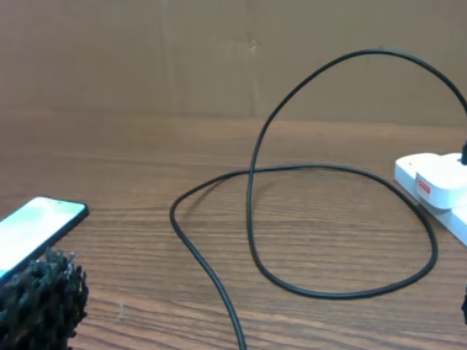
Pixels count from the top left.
lateral move to align with the phone: 0.262 m left
depth of the phone: 0.383 m
